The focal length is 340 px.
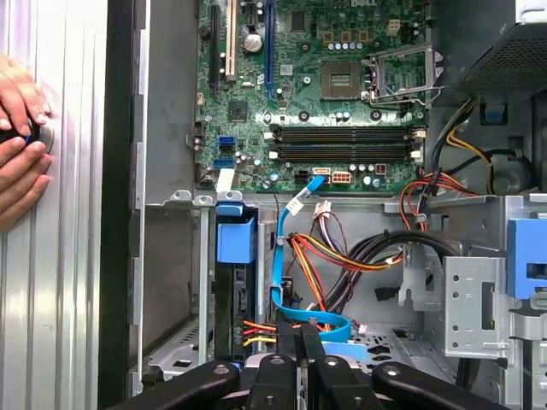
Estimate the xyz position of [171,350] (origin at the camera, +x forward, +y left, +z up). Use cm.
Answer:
(25.7, 7.7, -10.7)

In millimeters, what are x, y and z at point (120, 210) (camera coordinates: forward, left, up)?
(220, 98, 1)

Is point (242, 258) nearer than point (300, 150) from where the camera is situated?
Yes

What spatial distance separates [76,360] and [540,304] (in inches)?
18.64

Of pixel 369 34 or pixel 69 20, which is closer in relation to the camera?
pixel 369 34

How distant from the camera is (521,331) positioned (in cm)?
19.5

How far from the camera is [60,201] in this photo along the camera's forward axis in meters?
0.418

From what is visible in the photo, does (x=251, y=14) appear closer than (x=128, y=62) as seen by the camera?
No

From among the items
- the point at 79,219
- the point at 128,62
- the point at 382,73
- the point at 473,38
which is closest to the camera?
the point at 128,62

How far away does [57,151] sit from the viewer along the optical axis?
420 millimetres

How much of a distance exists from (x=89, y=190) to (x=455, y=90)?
0.418m

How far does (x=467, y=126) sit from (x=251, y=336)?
0.998 ft

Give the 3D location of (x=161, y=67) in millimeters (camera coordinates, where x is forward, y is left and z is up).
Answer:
(295, 96, 127)

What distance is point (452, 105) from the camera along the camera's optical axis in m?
0.349

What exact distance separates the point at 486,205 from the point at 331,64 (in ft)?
0.715

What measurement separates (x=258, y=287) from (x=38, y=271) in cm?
34.1

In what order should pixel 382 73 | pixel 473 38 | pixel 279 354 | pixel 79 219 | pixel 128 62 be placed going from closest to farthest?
pixel 279 354
pixel 128 62
pixel 473 38
pixel 382 73
pixel 79 219

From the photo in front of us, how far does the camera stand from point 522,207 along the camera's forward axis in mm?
199

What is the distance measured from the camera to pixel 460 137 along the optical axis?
0.351m

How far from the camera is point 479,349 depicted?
200 millimetres

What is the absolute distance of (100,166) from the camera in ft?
1.355

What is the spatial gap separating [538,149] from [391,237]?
182mm

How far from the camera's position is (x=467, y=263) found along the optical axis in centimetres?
20.2
